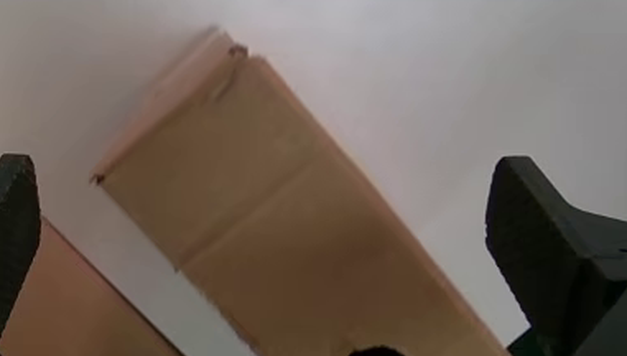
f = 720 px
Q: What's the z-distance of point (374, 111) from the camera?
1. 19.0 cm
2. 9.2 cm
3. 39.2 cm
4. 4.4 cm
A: 3
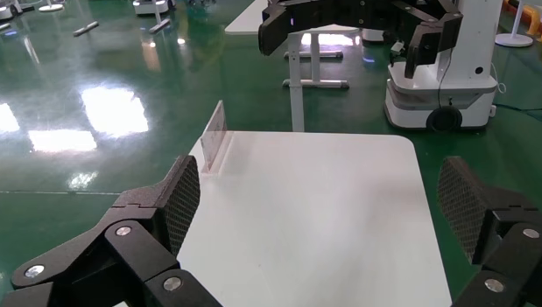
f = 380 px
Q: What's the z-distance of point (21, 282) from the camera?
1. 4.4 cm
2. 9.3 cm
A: 2
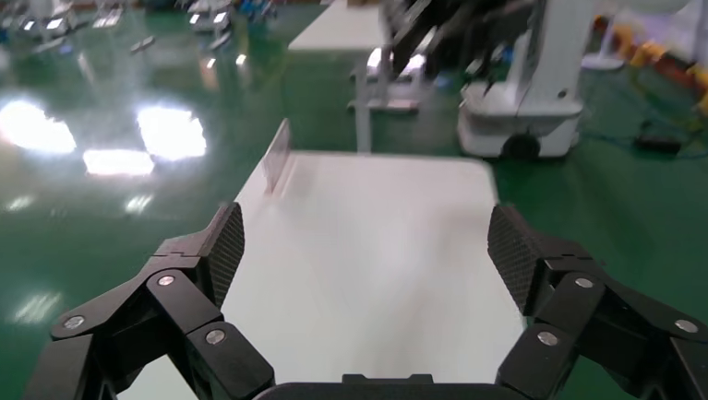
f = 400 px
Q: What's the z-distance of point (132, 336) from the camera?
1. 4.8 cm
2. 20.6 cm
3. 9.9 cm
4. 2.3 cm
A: 3
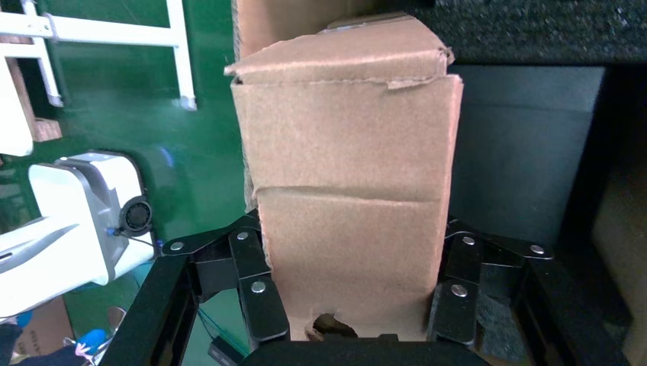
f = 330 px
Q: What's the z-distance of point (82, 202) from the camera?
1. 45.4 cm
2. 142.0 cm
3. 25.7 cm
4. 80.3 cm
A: 2
